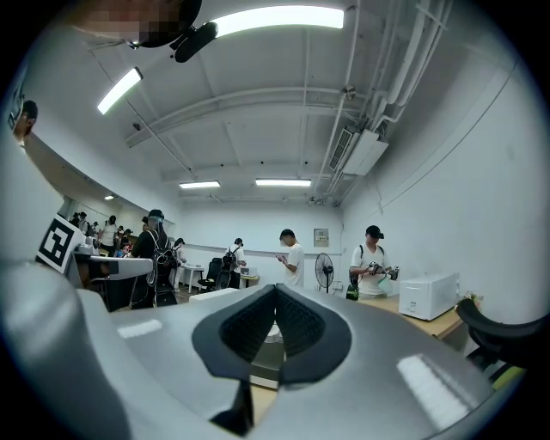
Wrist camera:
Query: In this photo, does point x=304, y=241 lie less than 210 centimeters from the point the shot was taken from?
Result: No.
